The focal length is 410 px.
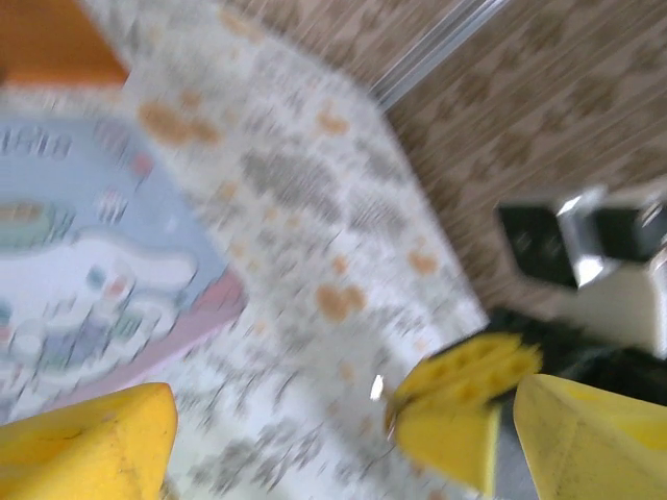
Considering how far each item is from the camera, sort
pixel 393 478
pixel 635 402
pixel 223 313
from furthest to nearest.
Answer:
pixel 393 478 → pixel 223 313 → pixel 635 402

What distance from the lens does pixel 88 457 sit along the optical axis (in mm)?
64

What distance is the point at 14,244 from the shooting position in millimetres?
153

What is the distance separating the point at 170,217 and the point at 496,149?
629 millimetres

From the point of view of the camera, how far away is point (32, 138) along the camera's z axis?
0.18m

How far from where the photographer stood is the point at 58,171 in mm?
179

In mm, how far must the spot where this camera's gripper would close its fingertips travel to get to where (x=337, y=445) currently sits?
245

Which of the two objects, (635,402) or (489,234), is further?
(489,234)

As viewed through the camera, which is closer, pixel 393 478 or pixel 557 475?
pixel 557 475

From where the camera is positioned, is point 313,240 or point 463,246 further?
point 463,246

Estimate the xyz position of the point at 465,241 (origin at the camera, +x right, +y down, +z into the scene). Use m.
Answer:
(0.229, -0.017, 0.726)

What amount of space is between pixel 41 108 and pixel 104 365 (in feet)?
0.71

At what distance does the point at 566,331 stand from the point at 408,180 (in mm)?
561

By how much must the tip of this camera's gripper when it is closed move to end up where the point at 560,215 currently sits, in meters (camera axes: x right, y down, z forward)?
(0.084, -0.048, 0.062)

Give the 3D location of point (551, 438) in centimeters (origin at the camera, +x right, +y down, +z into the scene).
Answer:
(4.2, 3.7, 7.9)

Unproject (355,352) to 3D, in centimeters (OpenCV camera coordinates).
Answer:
(1.8, 9.5, 38.0)

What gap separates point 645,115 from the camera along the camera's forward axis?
1.861 ft

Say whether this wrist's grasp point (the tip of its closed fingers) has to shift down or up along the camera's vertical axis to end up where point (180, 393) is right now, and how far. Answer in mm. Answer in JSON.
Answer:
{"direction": "down", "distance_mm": 52}

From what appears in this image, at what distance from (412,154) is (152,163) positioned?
65.6 centimetres

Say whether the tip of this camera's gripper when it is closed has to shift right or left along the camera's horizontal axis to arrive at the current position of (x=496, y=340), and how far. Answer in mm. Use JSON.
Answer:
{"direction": "right", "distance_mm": 69}

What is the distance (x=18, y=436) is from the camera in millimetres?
69

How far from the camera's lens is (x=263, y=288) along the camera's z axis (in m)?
0.34

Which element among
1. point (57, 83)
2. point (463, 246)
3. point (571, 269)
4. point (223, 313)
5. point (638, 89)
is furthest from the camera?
point (463, 246)

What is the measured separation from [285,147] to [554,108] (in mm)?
454

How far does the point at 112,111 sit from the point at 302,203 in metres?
0.20

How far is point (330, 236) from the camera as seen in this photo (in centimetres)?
44.8

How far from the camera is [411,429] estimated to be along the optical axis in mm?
151
